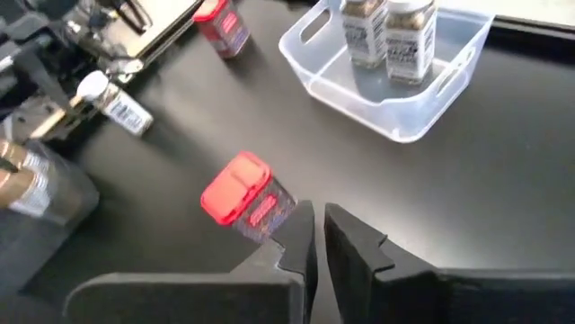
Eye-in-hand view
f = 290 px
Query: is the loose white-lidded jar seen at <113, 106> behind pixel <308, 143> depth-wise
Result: Yes.
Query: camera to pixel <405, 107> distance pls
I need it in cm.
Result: ~25.8 centimeters.
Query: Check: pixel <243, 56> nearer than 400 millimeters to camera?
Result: No.
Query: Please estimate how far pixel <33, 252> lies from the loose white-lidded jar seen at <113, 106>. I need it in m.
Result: ~0.237 meters.
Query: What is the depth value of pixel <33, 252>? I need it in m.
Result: ~0.411 meters.
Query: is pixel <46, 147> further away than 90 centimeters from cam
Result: No.
